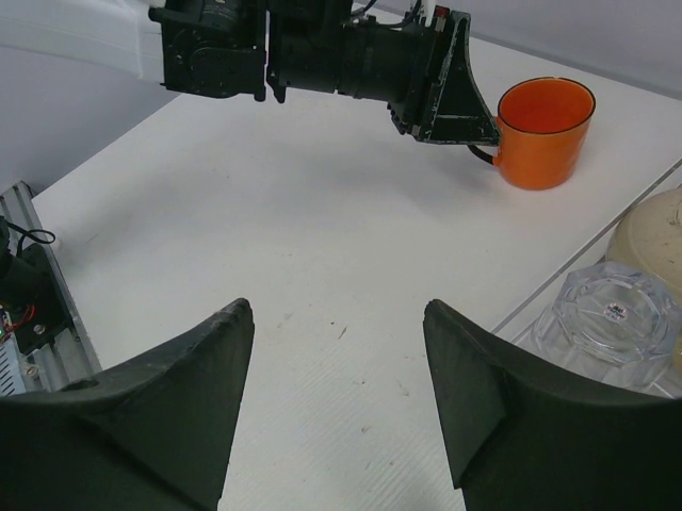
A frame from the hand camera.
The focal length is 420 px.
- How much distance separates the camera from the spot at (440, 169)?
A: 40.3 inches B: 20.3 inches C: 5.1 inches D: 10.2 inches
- B
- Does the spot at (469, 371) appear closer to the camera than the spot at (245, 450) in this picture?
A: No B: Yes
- B
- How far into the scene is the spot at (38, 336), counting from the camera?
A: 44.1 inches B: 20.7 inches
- B
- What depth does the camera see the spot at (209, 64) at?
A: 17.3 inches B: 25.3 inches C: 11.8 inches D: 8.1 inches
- C
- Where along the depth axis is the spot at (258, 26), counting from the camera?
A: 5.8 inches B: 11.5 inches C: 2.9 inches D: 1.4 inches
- B
